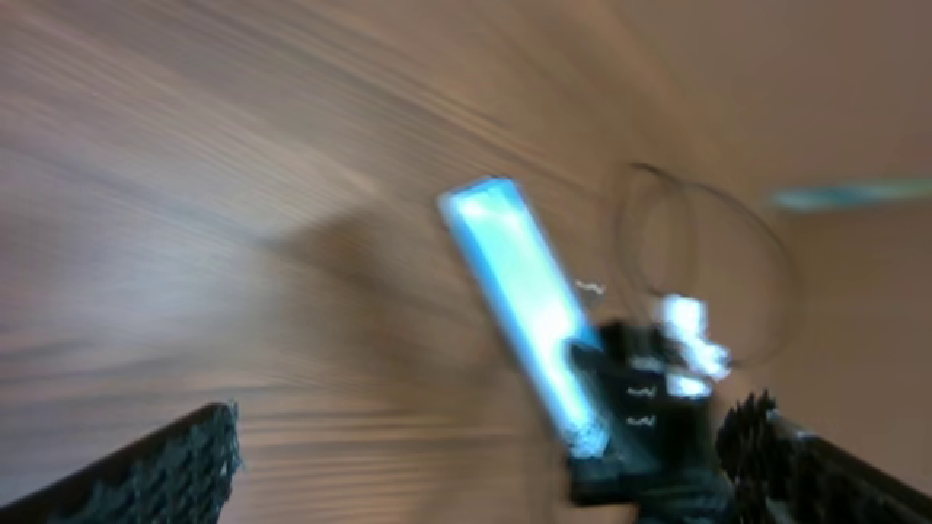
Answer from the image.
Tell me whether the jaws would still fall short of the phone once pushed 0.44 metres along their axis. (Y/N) N.
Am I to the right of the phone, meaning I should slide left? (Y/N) N.
